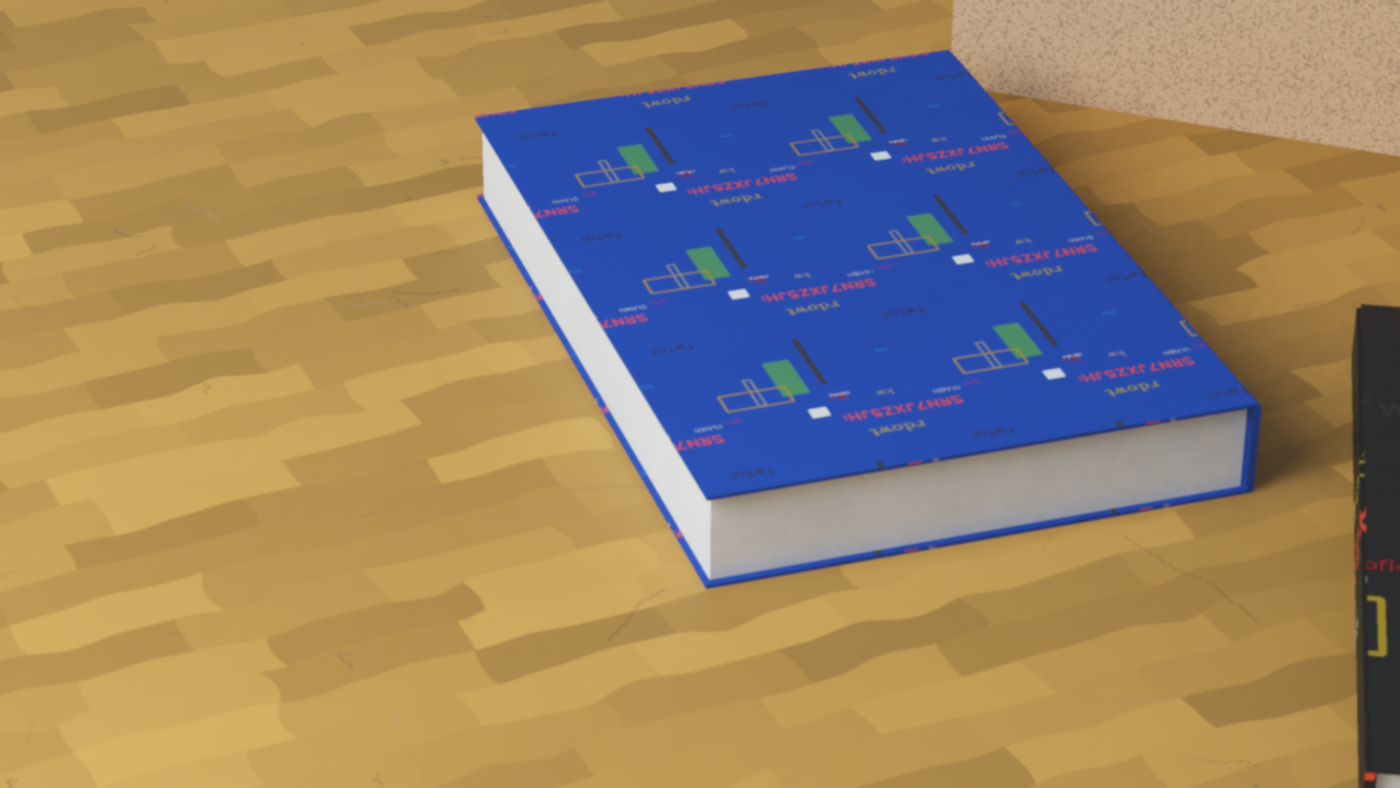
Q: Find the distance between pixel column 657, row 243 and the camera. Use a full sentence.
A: Along the camera's viewing axis, pixel column 657, row 243 is 926 mm out.
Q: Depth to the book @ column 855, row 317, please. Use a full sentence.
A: Along the camera's viewing axis, the book @ column 855, row 317 is 895 mm out.
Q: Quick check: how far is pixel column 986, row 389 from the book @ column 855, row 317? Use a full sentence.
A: Pixel column 986, row 389 and the book @ column 855, row 317 sit about 43 mm from each other.
